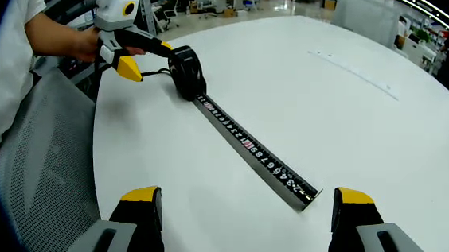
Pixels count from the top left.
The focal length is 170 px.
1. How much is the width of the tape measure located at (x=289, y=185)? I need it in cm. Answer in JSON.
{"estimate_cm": 2.9}
